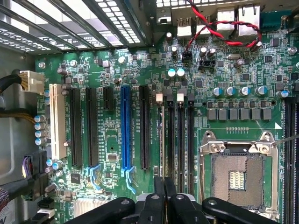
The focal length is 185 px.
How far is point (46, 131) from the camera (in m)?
0.224
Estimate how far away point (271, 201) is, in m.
0.186
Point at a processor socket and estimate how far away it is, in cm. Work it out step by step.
Location: (238, 174)
Edge pixels: (199, 173), (278, 175)
Span in pixels = √((278 − 199)² + (175 − 173)²) = 79 px
Actual span ≈ 7.8 cm
Distance from the camera = focal length × actual span ÷ span in pixels = 185 × 7.8 ÷ 79 = 18.3 cm
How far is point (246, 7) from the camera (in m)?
0.155
